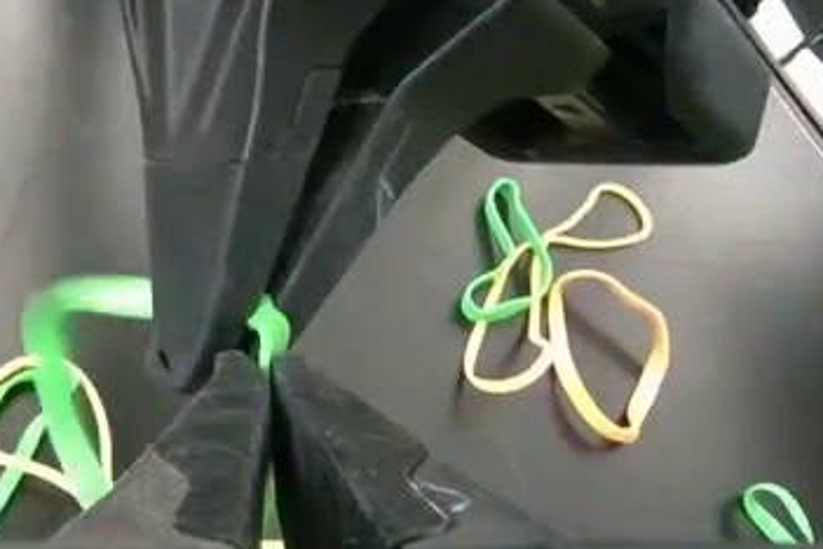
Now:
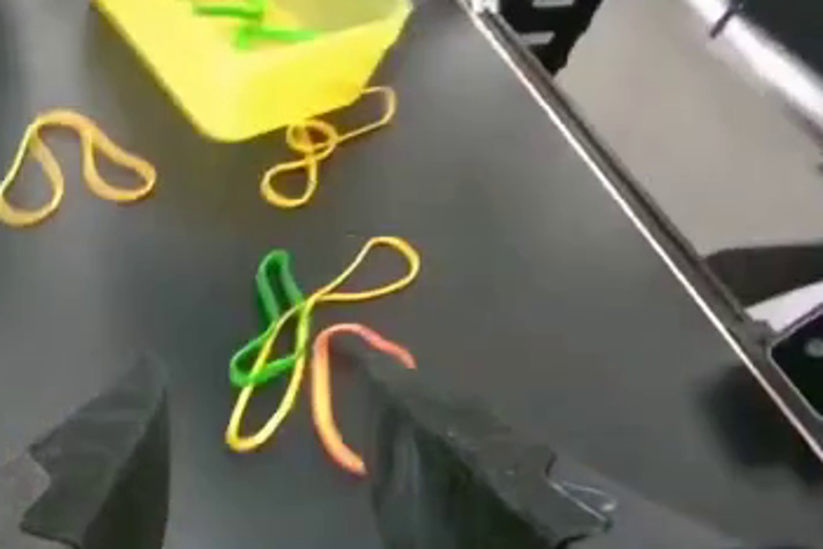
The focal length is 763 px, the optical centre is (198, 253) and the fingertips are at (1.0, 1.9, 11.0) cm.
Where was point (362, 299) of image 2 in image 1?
[593, 247]
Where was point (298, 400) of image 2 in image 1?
[536, 346]
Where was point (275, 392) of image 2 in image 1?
[509, 334]
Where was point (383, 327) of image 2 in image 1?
[624, 280]
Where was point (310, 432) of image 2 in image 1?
[551, 385]
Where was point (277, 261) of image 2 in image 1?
[506, 191]
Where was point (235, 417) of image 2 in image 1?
[471, 354]
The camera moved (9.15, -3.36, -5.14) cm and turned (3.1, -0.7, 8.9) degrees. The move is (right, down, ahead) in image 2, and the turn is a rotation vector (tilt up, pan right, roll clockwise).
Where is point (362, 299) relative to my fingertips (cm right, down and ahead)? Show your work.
Match in image 1: (593, 247)
Lens distortion: small
Without the rotation = (593, 247) rotated by (-3.1, 0.7, -8.9) degrees = (602, 226)
Parallax in x = 602 − 362 = 240 px
Pixels from centre = 602 − 198 = 404 px
Depth = (focal length × move right − pixels from centre × move ahead) / parallax = (763 × 9.15 − 404 × (-5.14)) / 240 = (6981.45 − (-2076.56)) / 240 = 9058.01 / 240 = 37.7 cm
Right of the camera = (x − centre x) × depth / focal length = (362 − 198) × 37.7 / 763 = 8.1 cm
Down from the camera = (y − centre y) × depth / focal length = (299 − 253) × 37.7 / 763 = 2.3 cm
From the fingertips = (right, down, depth) − fingertips = (8.1, 2.3, 37.7) − (1.0, 1.9, 11.0) = (7.1, 0.4, 26.7) cm
Is that point where the fingertips would close? no
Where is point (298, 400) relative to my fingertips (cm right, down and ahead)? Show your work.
Match in image 1: (536, 346)
Lens distortion: small
Without the rotation = (536, 346) rotated by (-3.1, 0.7, -8.9) degrees = (563, 334)
Parallax in x = 563 − 298 = 265 px
Pixels from centre = 563 − 198 = 365 px
Depth = (focal length × move right − pixels from centre × move ahead) / parallax = (763 × 9.15 − 365 × (-5.14)) / 265 = (6981.45 − (-1876.1)) / 265 = 8857.55 / 265 = 33.4 cm
Right of the camera = (x − centre x) × depth / focal length = (298 − 198) × 33.4 / 763 = 4.4 cm
Down from the camera = (y − centre y) × depth / focal length = (400 − 253) × 33.4 / 763 = 6.4 cm
From the fingertips = (right, down, depth) − fingertips = (4.4, 6.4, 33.4) − (1.0, 1.9, 11.0) = (3.4, 4.5, 22.4) cm
Is that point where the fingertips would close? no
